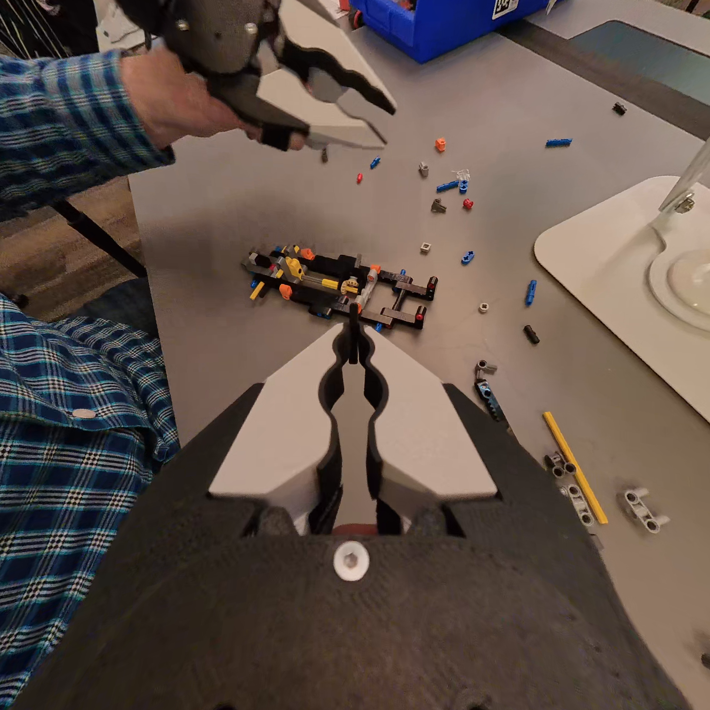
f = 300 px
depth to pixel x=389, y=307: 10.8 in.
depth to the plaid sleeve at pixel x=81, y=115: 9.5 in.
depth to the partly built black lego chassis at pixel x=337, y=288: 11.1 in.
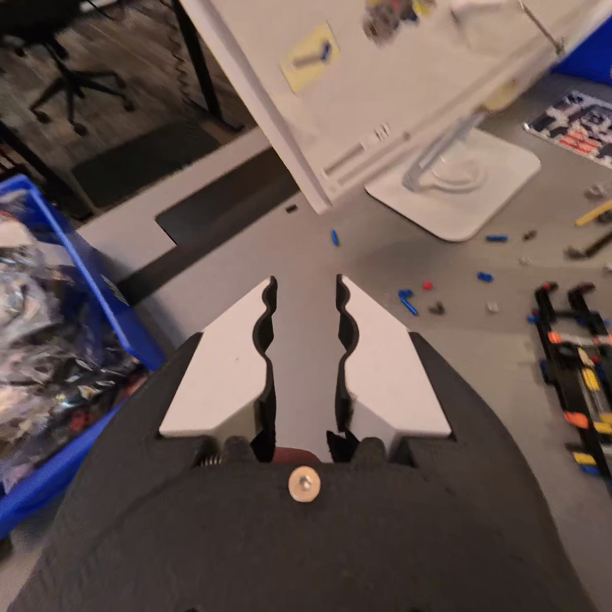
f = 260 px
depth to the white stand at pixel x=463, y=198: 14.0 in.
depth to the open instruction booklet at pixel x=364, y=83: 6.6 in.
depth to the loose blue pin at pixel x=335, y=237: 13.4 in.
